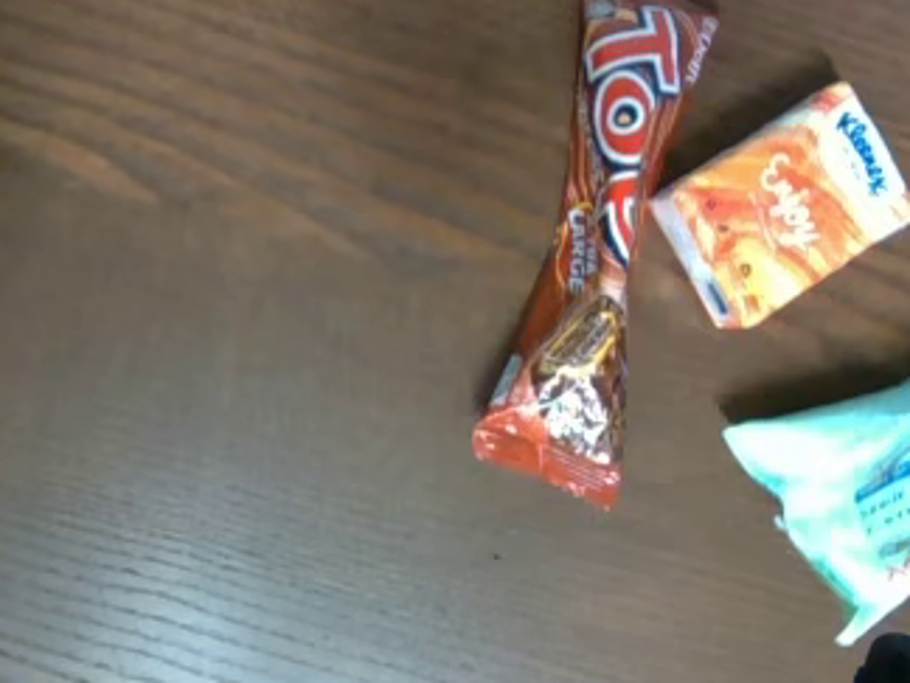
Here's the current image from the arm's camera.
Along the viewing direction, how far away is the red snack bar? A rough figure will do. 12 in
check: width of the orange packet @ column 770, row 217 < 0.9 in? no
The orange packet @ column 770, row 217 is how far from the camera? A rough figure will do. 12 in
